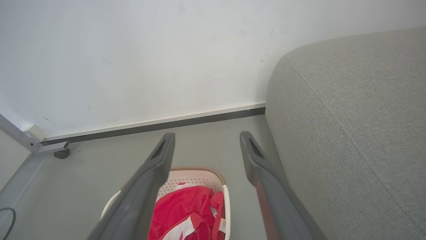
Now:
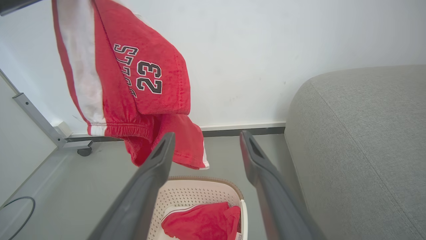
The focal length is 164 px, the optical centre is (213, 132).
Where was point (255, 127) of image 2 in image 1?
[237, 110]
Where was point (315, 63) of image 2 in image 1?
[291, 36]
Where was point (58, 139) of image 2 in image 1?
[31, 144]
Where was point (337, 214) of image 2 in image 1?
[316, 190]
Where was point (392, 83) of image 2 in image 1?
[367, 49]
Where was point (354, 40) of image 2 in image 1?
[329, 9]
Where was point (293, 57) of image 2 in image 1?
[268, 31]
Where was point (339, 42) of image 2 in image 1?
[314, 12]
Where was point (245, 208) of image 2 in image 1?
[227, 194]
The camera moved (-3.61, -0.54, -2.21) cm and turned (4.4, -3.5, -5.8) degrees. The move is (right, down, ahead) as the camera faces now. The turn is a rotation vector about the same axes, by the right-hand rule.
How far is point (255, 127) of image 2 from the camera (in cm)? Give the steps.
Same point in image 1: (237, 110)
Lens distortion: small
Without the rotation = (237, 110) rotated by (-4.4, 3.5, 5.8) degrees = (249, 126)
Disparity in x = 249 − 255 = -6 px, too small to triangulate
Estimated depth ≈ 75.3 cm
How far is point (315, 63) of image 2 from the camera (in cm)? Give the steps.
Same point in image 1: (291, 36)
Lens distortion: small
Without the rotation = (291, 36) rotated by (-4.4, 3.5, 5.8) degrees = (309, 58)
Disparity in x = 309 − 315 = -6 px, too small to triangulate
Estimated depth ≈ 56.3 cm
